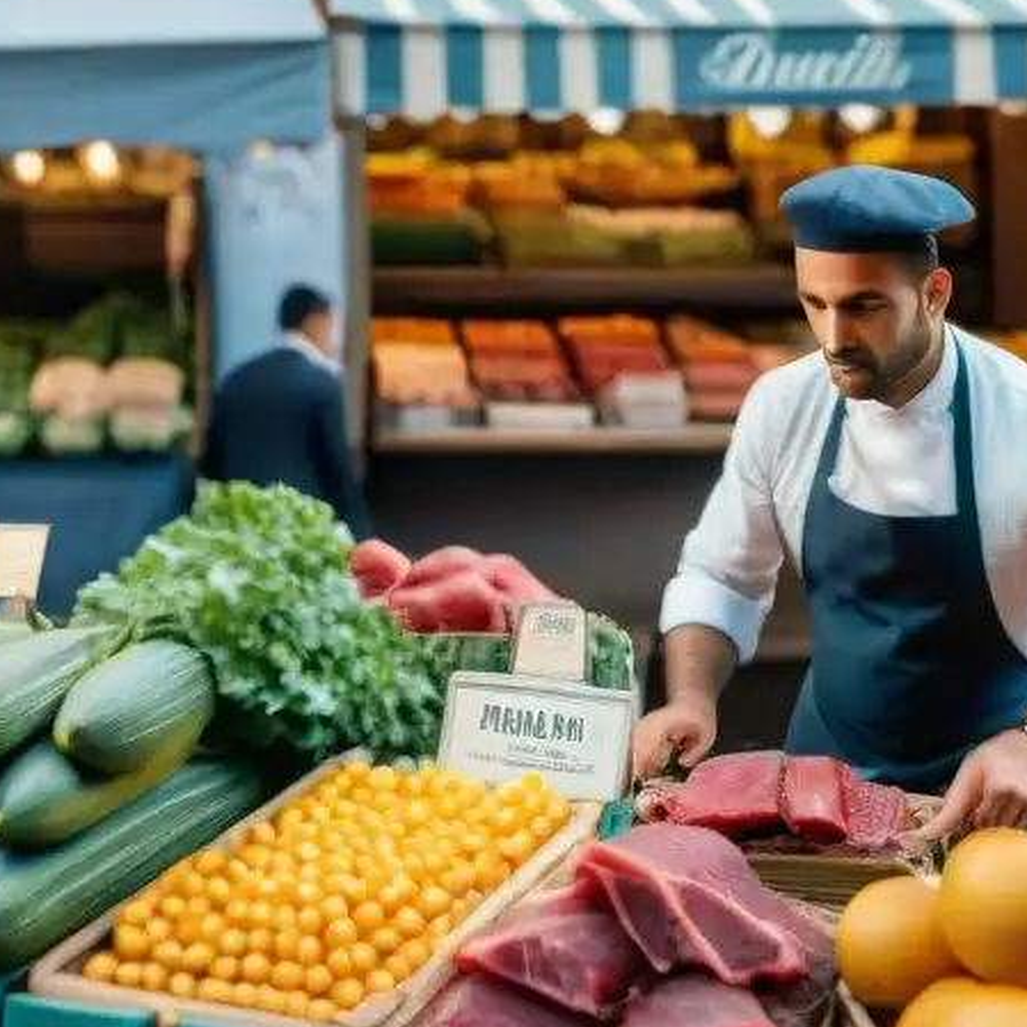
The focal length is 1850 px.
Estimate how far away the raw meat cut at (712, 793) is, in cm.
323.2
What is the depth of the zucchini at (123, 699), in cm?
323.0
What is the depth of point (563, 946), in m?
2.691
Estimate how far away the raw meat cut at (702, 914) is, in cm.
269.7
